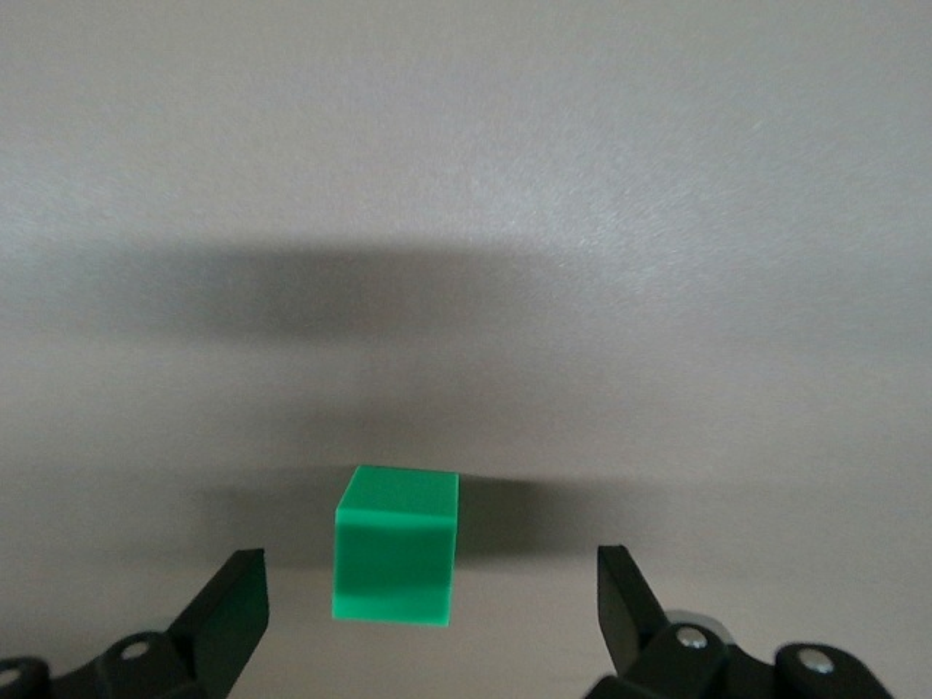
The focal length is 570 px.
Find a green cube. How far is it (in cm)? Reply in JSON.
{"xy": [396, 545], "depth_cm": 15.9}
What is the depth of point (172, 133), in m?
0.168
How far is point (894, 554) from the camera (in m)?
0.194
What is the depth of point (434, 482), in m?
0.180
